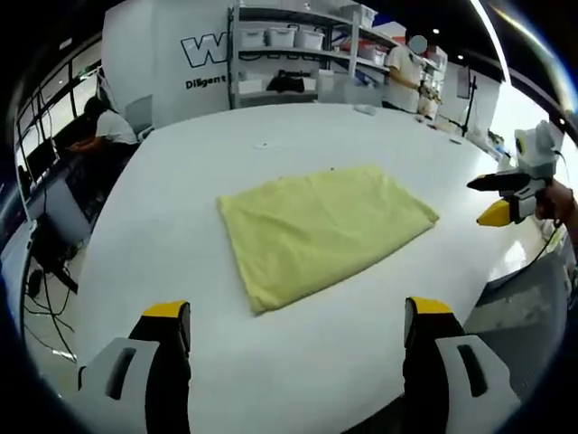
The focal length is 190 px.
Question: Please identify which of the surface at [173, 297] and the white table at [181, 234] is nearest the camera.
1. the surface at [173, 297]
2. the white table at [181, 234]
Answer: 1

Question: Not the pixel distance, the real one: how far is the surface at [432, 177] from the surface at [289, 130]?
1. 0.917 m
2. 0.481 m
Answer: 2

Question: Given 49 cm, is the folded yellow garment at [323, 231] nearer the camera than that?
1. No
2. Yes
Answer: 2

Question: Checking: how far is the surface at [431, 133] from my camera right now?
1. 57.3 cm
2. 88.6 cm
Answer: 2

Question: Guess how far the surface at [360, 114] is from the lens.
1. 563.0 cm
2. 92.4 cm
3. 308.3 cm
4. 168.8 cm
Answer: 2

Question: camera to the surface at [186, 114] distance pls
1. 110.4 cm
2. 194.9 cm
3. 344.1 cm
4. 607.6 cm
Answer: 2

